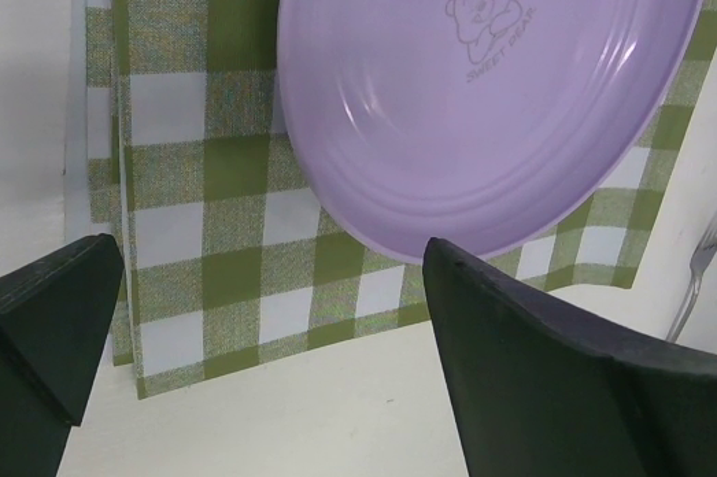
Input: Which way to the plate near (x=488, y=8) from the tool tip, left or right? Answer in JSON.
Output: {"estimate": "right"}
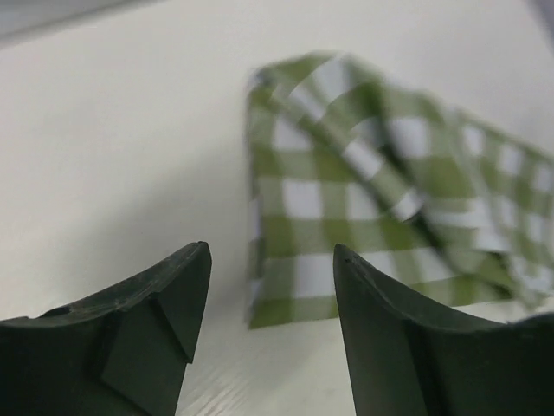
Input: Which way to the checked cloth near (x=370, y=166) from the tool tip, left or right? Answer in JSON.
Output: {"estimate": "right"}
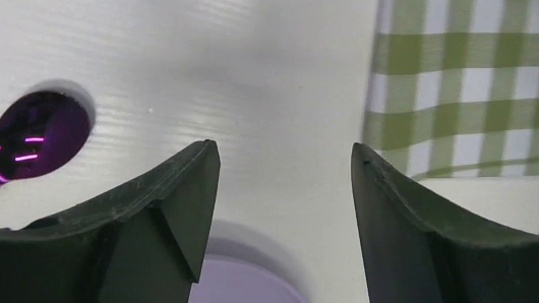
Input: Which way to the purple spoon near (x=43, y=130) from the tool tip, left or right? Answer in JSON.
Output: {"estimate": "left"}
